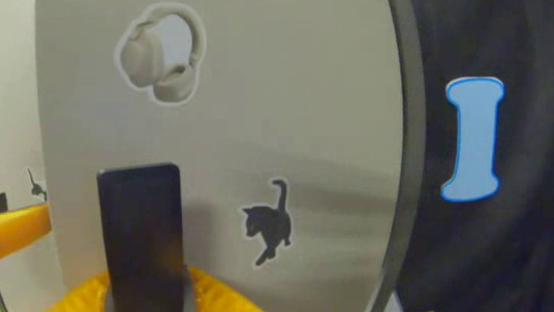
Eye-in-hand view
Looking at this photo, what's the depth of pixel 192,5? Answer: 11.4 cm
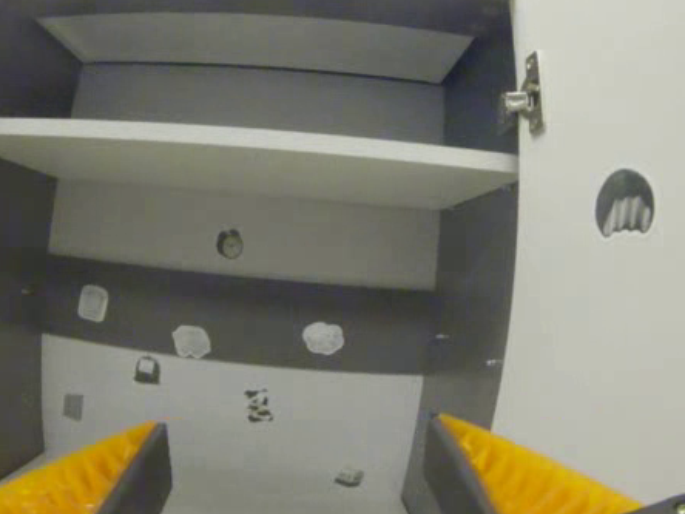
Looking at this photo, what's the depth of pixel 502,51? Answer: 34.3 cm
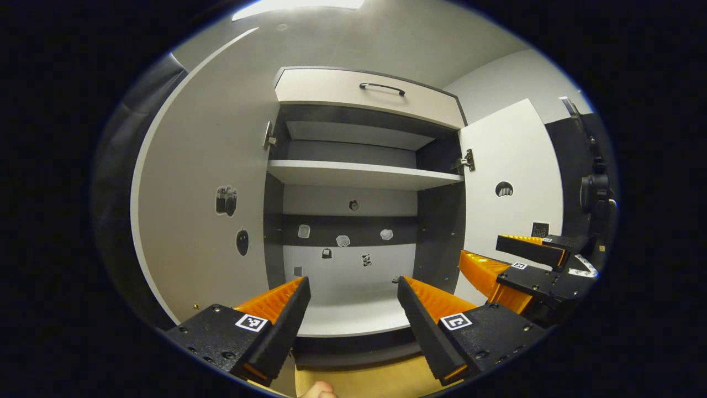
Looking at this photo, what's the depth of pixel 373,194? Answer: 53.9 cm
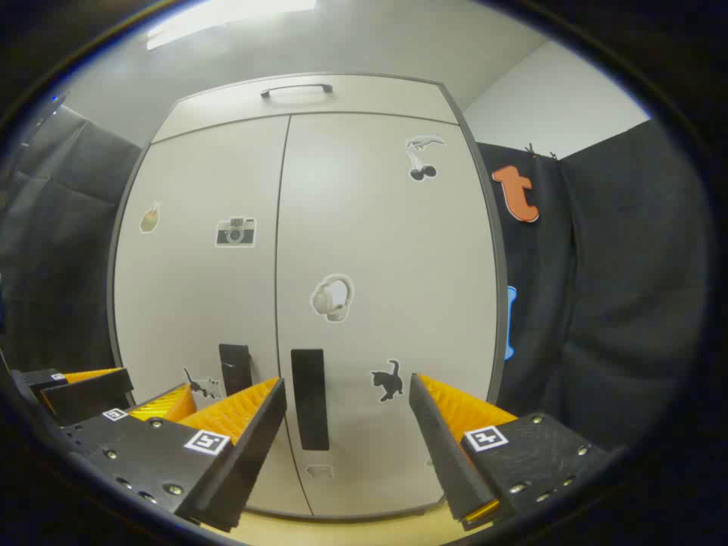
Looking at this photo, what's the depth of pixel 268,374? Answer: 18.7 cm
